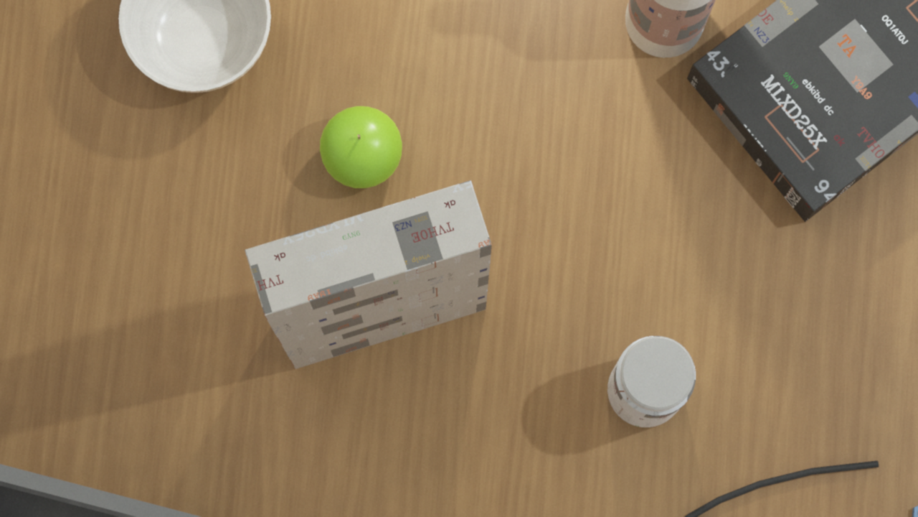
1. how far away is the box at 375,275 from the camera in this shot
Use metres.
1.61 meters.
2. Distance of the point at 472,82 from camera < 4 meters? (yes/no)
Yes.
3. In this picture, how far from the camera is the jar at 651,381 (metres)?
1.79 meters.
